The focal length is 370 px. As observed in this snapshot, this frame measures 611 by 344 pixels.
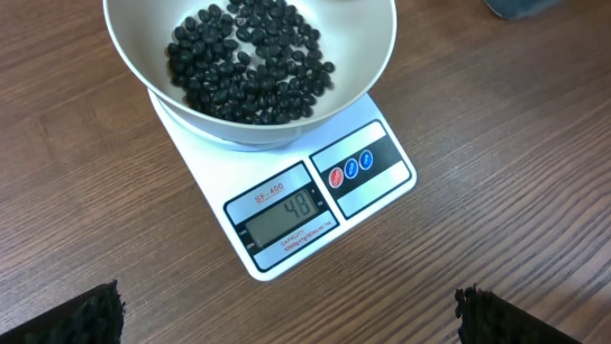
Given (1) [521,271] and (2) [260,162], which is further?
(1) [521,271]

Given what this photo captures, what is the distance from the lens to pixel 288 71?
0.27 meters

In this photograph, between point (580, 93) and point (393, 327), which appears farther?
point (580, 93)

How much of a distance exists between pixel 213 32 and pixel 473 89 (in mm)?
243

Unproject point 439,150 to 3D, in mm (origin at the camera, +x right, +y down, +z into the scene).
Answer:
(118, -19, 323)

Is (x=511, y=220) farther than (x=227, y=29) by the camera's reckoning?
Yes

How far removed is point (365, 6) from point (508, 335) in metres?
0.22

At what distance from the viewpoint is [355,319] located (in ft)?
0.88

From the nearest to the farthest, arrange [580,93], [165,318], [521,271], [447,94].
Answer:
[165,318], [521,271], [447,94], [580,93]

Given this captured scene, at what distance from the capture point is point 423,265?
11.39 inches

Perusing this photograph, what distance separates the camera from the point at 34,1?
29.6 cm

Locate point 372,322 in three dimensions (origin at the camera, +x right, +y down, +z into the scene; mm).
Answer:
(50, 111, 269)

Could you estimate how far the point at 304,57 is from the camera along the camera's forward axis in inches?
10.85

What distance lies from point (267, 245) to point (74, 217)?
138 mm

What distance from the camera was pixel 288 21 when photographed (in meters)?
0.28

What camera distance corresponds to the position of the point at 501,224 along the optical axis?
312mm

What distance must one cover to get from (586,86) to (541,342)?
41.1 centimetres

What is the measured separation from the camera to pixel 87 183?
0.858 ft

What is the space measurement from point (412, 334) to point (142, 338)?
193 millimetres

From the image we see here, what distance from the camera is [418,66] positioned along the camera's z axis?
1.132ft

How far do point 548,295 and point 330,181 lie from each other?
208 millimetres

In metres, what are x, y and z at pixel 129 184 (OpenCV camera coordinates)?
(-0.130, 0.010, 0.267)

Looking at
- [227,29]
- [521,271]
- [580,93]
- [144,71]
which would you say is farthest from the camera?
[580,93]
